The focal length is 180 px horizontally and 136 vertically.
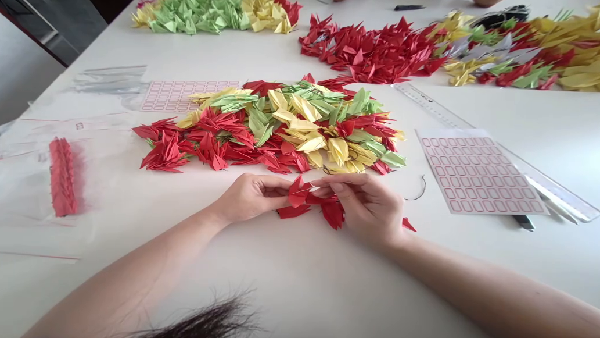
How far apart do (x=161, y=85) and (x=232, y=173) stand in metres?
0.326

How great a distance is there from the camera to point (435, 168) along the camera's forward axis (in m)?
0.367

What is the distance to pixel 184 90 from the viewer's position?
0.357 metres

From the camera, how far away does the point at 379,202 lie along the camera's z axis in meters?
0.218

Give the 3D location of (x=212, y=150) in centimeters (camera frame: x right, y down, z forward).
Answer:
(-13.9, -3.9, 27.3)

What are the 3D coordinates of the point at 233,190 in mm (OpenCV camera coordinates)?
(-85, 36, 223)

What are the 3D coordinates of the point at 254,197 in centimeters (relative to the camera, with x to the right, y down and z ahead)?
(-5.6, 4.7, 22.1)

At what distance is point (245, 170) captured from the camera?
0.301 metres

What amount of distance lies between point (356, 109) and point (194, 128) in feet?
0.906

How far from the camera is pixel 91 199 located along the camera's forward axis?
224mm

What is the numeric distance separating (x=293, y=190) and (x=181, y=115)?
0.974ft

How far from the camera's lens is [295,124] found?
300mm

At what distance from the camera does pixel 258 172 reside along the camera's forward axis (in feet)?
0.997

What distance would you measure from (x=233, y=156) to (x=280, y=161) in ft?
0.263

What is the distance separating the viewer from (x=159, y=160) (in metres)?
0.249

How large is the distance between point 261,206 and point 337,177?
9.9 centimetres

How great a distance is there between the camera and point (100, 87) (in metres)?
0.321

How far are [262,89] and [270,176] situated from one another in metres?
0.244
